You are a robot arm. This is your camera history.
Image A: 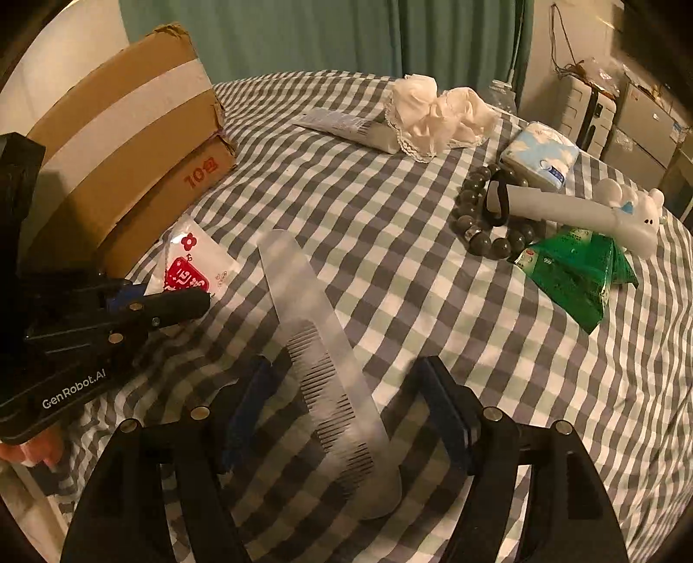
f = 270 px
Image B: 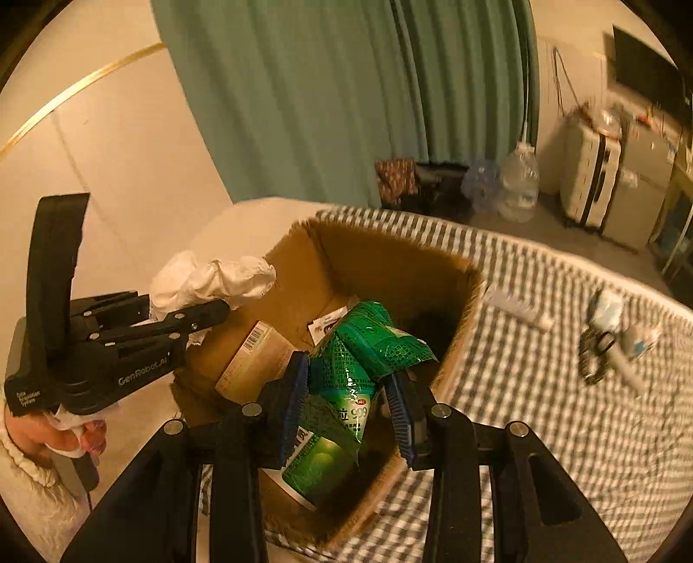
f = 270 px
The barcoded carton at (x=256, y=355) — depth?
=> 11.1 in.
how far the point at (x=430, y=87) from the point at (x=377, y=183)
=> 36.1 in
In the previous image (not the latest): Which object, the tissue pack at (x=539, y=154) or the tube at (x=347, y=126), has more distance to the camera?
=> The tube, I'd say.
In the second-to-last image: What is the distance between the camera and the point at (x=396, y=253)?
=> Depth: 5.4 in.
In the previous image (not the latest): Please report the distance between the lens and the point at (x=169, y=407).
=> The depth is 4.0 in.
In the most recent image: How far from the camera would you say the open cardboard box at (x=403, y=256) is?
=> The open cardboard box at (x=403, y=256) sits about 10.9 in away.
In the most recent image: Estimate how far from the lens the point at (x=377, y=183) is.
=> 54.6 in.
